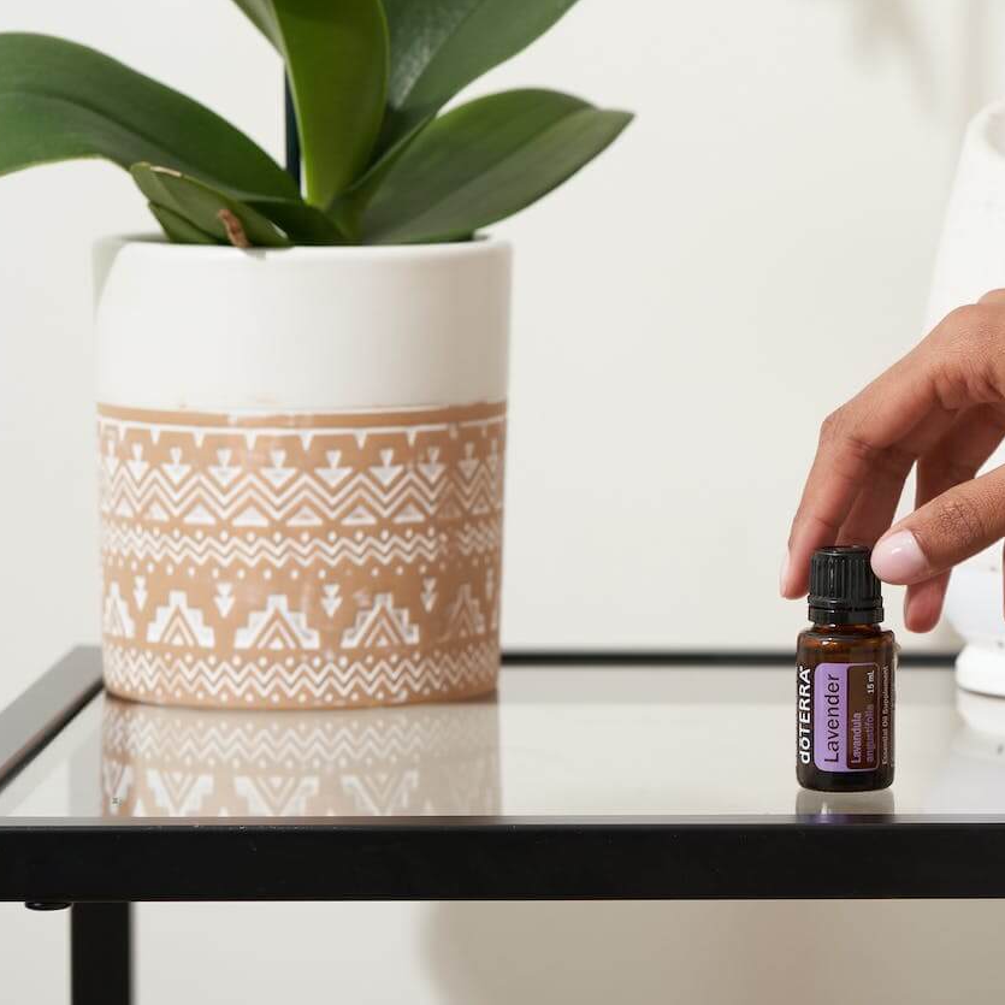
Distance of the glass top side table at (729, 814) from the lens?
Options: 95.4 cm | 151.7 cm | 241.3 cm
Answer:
95.4 cm
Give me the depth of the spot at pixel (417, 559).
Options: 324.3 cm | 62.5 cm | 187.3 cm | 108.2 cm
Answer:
108.2 cm
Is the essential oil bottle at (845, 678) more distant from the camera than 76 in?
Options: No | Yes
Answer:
No
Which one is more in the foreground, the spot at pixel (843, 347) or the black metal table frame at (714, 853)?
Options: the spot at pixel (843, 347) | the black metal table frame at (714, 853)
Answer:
the black metal table frame at (714, 853)
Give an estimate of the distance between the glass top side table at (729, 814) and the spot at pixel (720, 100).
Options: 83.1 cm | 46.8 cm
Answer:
46.8 cm
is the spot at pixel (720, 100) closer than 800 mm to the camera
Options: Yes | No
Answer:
No
